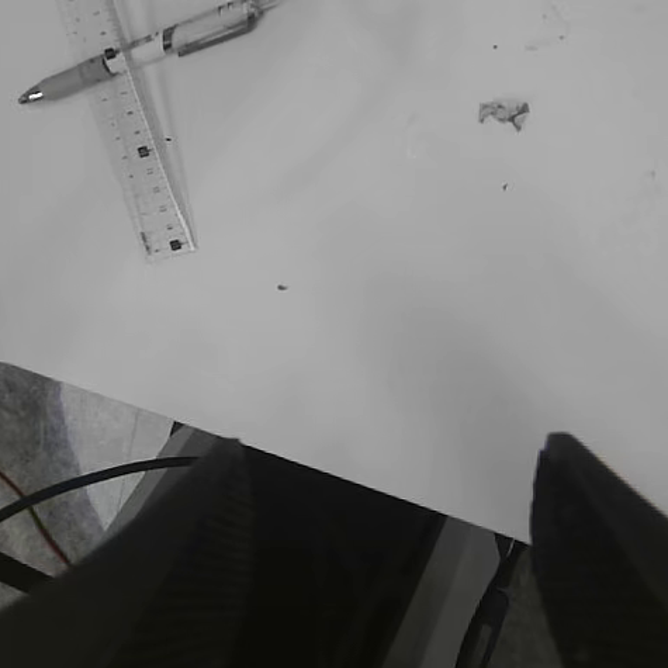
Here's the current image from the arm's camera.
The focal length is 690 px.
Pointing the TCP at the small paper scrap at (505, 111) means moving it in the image up.
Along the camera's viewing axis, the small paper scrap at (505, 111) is 332 mm out.
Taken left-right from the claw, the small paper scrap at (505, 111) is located 61 mm right.
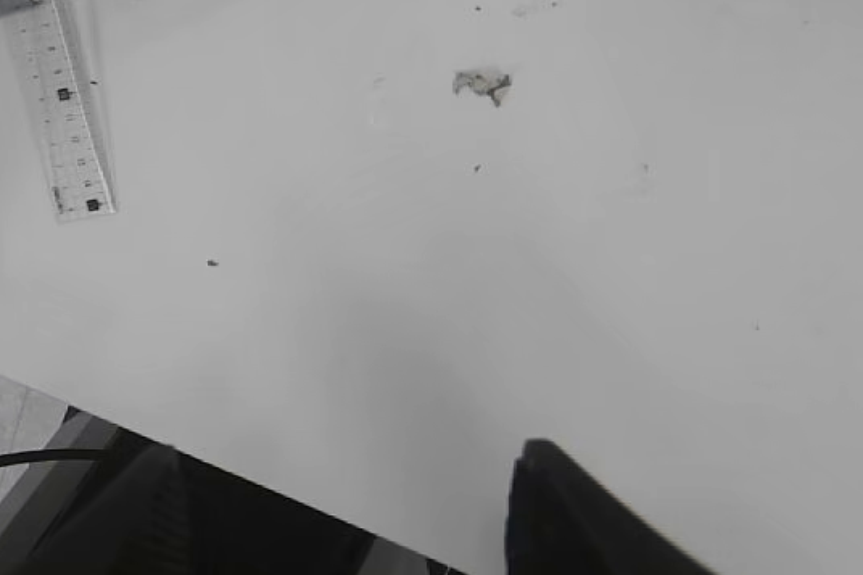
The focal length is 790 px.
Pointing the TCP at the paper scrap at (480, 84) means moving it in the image up.
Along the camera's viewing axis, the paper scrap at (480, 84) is 334 mm out.
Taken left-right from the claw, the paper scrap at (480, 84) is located 63 mm right.
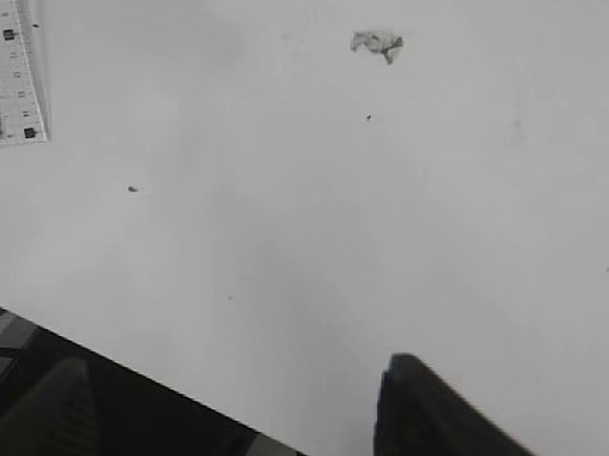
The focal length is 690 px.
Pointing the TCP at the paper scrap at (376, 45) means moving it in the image up.
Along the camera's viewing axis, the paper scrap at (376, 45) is 334 mm out.
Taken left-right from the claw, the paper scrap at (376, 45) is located 74 mm right.
